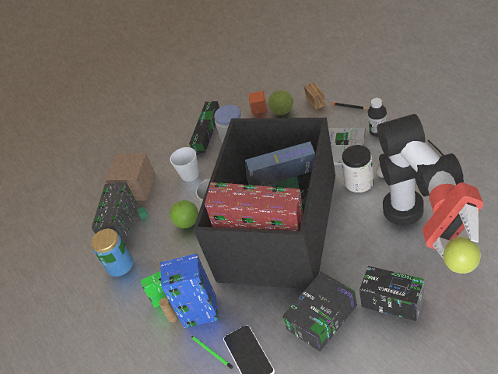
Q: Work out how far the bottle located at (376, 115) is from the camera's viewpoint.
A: ~1.75 m
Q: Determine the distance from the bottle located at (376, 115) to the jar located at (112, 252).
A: ~0.82 m
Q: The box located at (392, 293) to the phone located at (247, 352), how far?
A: ~0.36 m
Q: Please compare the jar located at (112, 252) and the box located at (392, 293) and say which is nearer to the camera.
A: the box
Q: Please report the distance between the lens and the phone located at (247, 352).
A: ~1.41 m
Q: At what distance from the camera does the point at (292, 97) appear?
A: ~1.93 m
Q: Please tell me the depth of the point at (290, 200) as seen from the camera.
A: ~1.33 m
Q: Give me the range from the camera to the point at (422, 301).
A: ~1.40 m
